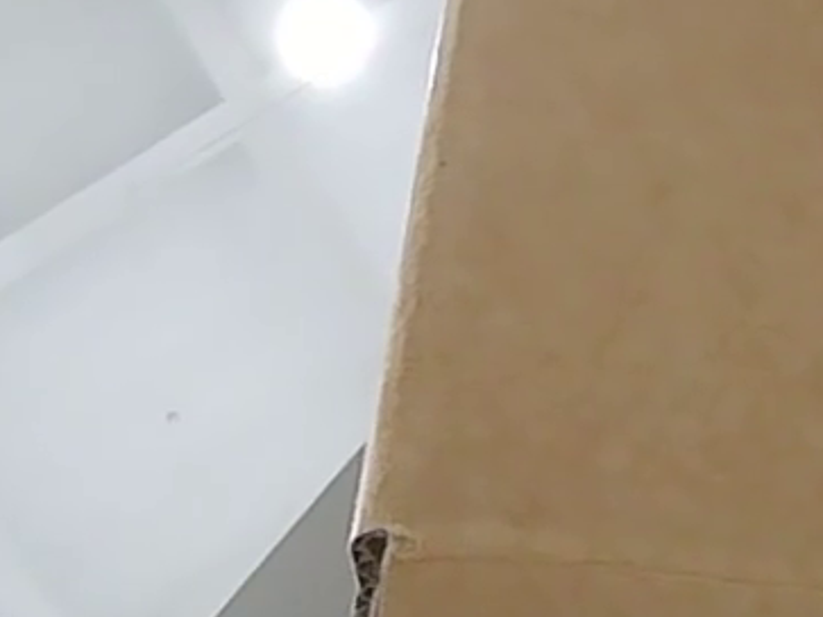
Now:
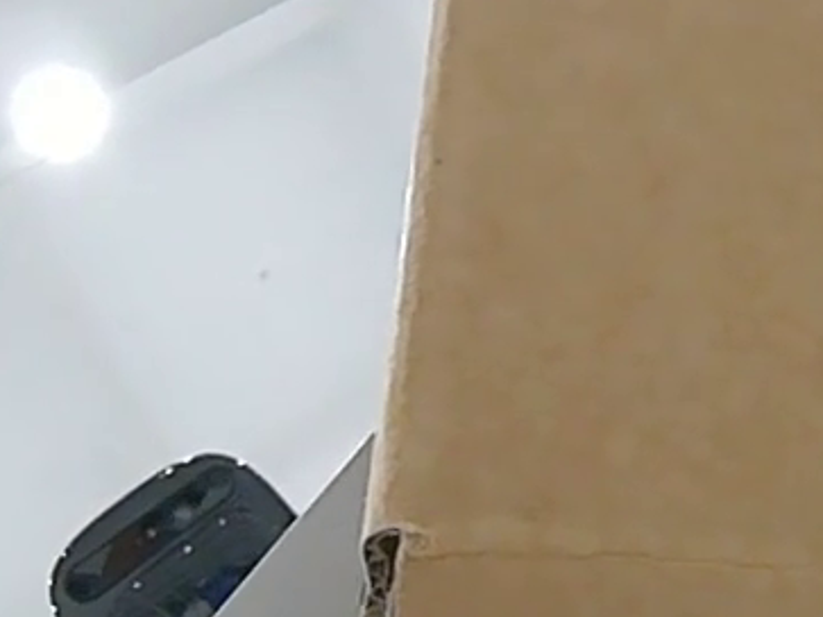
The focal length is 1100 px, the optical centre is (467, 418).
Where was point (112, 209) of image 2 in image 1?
[370, 133]
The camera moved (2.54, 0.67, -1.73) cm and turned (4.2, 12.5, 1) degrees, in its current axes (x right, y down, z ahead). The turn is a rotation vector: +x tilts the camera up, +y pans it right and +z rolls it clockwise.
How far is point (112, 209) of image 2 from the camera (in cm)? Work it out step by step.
In image 1: (370, 133)
Lens distortion: small
Corrected for the turn = (370, 133) rotated by (-4.2, -12.5, -1) degrees = (118, 211)
Parallax in x = 118 - 112 = 6 px, too small to triangulate
Estimated depth ≈ 312.7 cm
